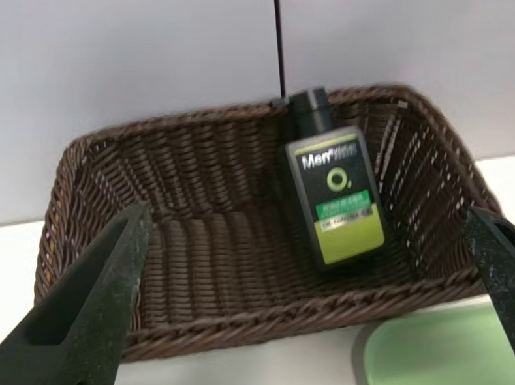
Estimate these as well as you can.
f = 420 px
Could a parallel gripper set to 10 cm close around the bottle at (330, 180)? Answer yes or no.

Yes

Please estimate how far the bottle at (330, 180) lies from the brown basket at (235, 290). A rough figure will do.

12 cm

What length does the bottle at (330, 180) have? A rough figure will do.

13 cm

